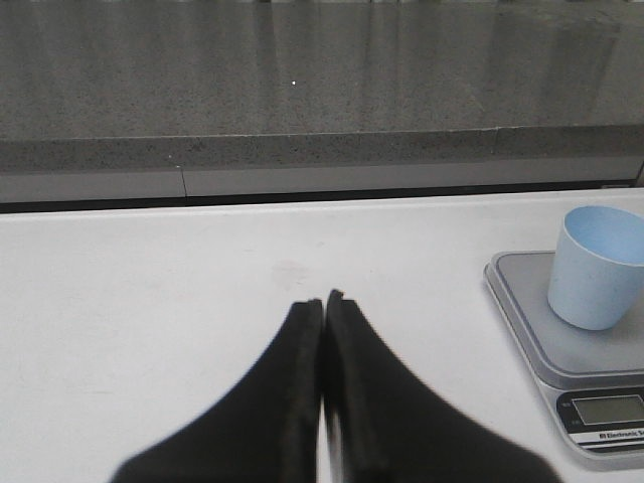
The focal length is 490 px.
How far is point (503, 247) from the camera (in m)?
0.554
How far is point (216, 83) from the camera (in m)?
0.675
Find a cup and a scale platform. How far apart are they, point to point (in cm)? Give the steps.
Cup: pixel (598, 267), depth ≈ 36.5 cm
Scale platform: pixel (587, 371), depth ≈ 37.8 cm
Offset across the image ≈ 8.1 cm
Depth offset = 37.8 - 36.5 = 1.3 cm
Total distance = sqrt(offset across the image^2 + depth offset^2) = sqrt(8.1^2 + 1.3^2) = 8.2 cm
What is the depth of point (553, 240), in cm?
56.6
